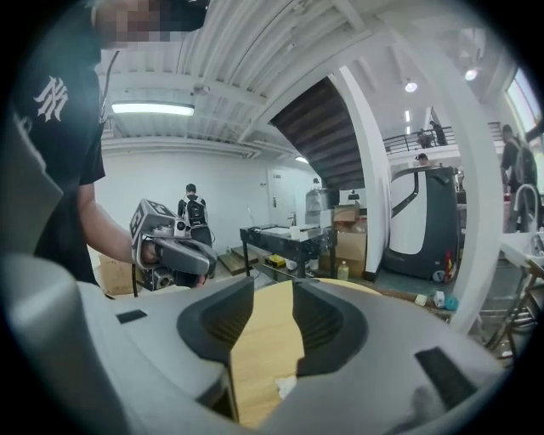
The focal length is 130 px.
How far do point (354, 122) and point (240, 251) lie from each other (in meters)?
2.824

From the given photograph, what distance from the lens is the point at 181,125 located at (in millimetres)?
1853

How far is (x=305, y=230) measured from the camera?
1123mm

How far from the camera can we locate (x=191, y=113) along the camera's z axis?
1.316 metres

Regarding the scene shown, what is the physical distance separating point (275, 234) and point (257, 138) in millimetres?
2518

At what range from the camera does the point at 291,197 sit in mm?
4137

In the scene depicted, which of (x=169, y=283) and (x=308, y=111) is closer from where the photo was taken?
(x=169, y=283)

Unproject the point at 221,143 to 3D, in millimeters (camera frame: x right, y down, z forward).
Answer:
(-1076, -1524, 2382)

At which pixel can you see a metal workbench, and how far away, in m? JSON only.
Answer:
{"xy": [280, 242], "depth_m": 0.911}

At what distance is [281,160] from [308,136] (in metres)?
1.907

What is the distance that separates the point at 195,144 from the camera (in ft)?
7.001

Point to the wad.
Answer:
[285,386]

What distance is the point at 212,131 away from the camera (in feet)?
7.551

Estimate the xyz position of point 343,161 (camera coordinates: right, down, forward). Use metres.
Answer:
(1.438, -1.094, 2.301)

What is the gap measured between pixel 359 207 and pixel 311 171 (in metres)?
3.668

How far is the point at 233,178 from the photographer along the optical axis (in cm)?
301.8

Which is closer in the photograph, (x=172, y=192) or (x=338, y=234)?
(x=338, y=234)

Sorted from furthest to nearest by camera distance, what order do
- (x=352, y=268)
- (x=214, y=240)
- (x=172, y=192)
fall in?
(x=214, y=240) → (x=172, y=192) → (x=352, y=268)

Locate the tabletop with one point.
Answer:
(264, 341)

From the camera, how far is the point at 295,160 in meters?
4.322
